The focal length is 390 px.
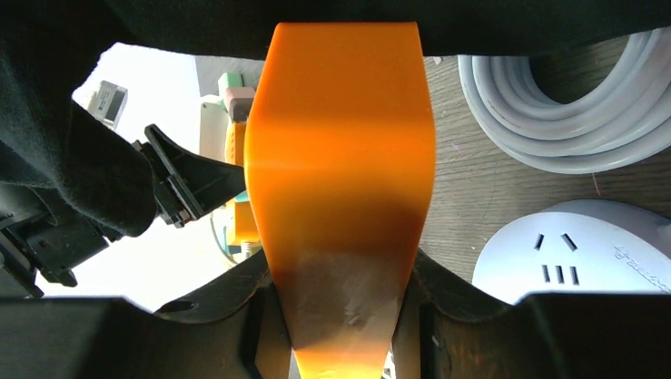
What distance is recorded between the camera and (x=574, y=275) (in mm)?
157

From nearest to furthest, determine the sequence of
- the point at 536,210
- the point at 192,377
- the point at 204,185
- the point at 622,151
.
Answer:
the point at 192,377, the point at 622,151, the point at 536,210, the point at 204,185

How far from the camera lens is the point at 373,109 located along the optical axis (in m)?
0.067

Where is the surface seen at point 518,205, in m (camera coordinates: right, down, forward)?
(0.099, 0.009, 0.208)

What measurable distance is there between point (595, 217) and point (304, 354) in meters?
0.121

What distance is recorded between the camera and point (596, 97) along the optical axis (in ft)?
0.428

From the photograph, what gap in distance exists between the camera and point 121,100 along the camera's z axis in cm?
39.5

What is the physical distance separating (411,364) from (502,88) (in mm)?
124

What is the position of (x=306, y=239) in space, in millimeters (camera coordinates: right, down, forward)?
(-6, 10, 79)

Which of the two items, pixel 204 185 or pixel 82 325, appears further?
pixel 204 185

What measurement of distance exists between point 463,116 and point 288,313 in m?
0.172

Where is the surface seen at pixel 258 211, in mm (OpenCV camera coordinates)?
(-14, 4, 74)

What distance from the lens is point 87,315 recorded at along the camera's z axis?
0.035m

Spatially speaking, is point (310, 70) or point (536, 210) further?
point (536, 210)

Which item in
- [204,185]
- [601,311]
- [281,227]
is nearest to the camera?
[601,311]

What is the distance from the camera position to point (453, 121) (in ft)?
0.783

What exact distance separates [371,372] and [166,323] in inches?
4.37

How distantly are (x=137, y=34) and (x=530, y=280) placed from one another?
0.177 m

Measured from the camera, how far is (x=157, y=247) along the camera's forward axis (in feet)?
2.704

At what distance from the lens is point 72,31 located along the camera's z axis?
0.087 metres

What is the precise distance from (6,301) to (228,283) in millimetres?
57

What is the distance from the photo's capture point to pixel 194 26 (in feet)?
0.320

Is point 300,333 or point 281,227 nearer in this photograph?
point 281,227
